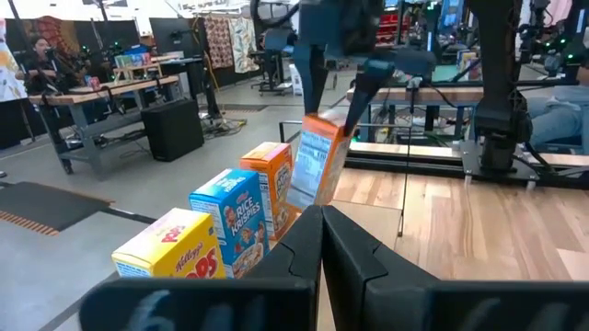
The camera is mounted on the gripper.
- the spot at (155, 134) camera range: 3.32 m
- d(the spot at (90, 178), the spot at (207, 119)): 1.88 m
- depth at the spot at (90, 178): 3.10 m
